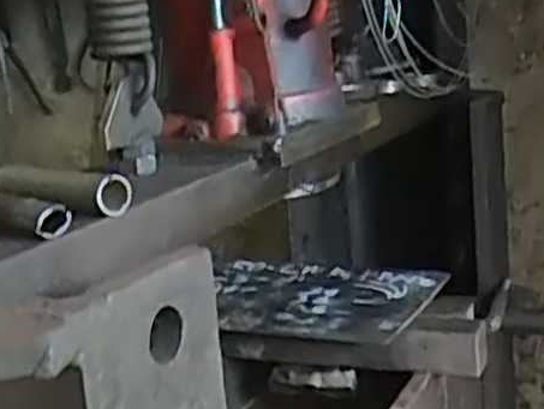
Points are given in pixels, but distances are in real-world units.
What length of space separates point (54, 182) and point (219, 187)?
144mm

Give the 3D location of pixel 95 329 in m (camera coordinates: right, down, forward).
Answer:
(-0.084, 0.059, 0.421)

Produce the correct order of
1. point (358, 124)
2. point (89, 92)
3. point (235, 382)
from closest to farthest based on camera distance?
point (358, 124) < point (235, 382) < point (89, 92)

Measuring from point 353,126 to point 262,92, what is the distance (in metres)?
0.151

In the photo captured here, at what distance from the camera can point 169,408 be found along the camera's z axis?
477 millimetres

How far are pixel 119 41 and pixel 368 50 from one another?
1.739 feet

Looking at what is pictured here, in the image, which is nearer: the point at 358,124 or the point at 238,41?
the point at 238,41

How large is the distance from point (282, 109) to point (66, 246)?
275 mm

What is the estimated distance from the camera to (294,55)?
76.3 cm

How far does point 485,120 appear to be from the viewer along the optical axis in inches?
44.63

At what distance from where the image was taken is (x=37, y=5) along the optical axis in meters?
1.555

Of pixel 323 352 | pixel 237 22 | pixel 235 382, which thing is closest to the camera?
pixel 237 22

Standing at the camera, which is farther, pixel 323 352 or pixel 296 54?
pixel 323 352

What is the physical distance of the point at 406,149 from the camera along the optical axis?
3.594ft

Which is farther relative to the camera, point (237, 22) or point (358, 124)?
point (358, 124)

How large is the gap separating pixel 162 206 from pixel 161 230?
0.017 metres

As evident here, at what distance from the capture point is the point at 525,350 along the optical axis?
5.002 feet

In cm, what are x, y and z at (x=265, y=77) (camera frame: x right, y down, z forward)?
(-0.5, -10.7, 71.9)

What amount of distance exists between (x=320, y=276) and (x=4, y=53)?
849 millimetres

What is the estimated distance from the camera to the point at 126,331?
0.442m

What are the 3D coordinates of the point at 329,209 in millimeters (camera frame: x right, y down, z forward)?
(84, 7, 1253)

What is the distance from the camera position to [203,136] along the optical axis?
2.450 ft

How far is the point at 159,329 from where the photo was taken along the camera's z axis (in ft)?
1.535
